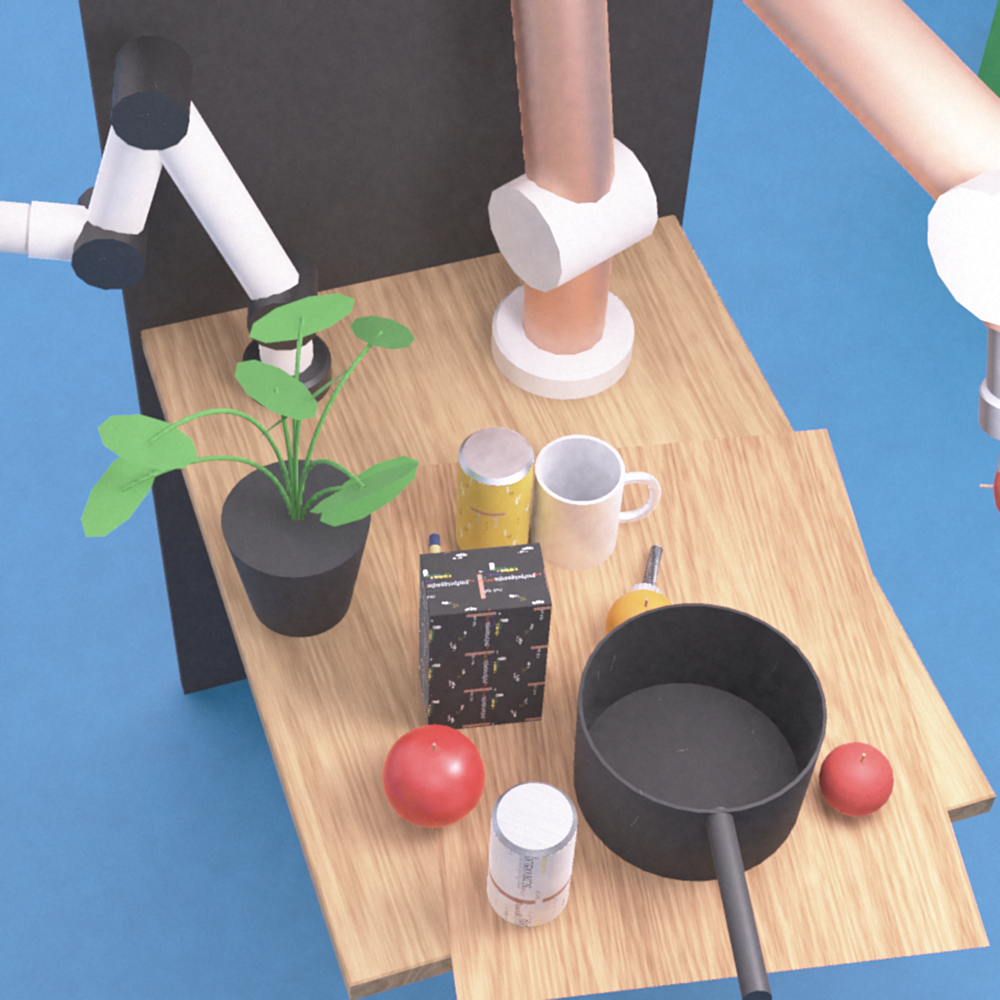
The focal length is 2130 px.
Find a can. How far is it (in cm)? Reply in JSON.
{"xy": [494, 489], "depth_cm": 183.7}
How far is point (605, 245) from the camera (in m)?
1.92
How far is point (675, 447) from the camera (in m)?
2.02
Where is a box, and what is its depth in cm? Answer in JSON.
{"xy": [483, 635], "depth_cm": 171.1}
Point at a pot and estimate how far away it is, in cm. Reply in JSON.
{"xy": [699, 746], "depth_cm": 180.9}
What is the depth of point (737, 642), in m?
1.79
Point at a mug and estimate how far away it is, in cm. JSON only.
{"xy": [582, 480], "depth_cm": 194.4}
